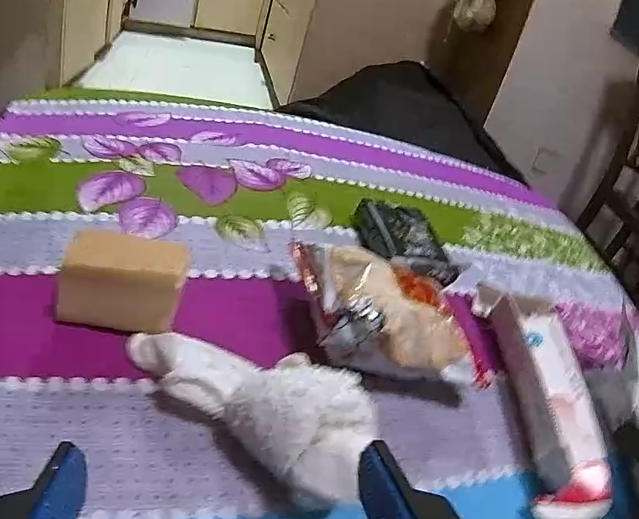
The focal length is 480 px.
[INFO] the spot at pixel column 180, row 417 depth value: 6.6in.
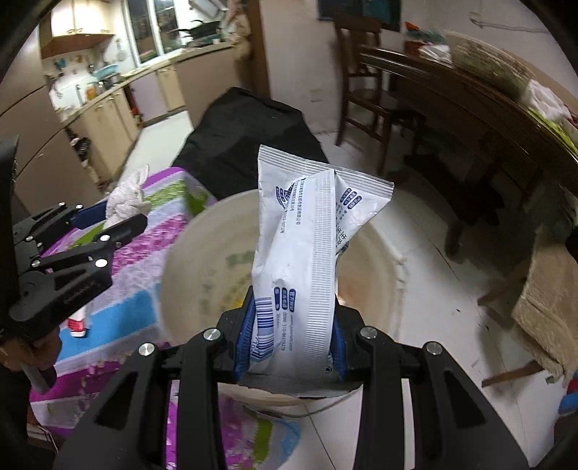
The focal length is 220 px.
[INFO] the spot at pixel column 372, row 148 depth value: 54.6in.
